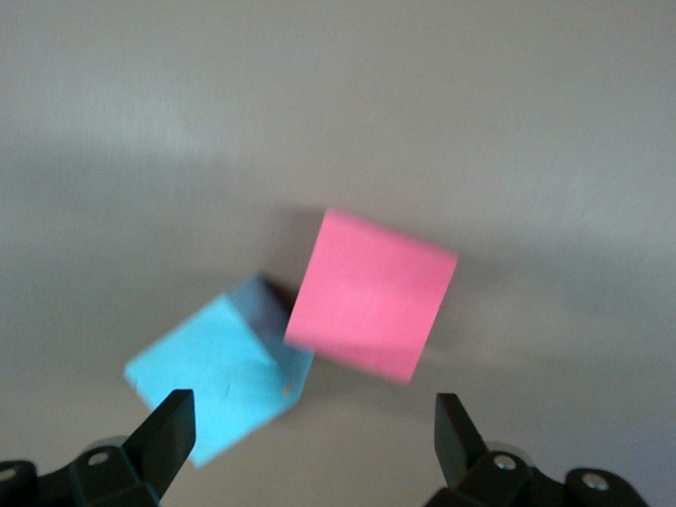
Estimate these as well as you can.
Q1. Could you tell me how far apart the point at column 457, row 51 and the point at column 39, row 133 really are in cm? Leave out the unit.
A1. 23.8

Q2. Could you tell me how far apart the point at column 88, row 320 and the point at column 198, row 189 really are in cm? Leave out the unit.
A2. 10.8

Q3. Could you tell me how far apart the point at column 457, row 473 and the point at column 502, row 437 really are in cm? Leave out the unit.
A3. 14.8

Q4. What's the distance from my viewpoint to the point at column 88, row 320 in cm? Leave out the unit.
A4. 24.9

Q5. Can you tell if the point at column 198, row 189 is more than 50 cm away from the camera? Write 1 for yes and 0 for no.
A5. 0

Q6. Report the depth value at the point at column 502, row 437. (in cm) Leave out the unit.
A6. 24.5

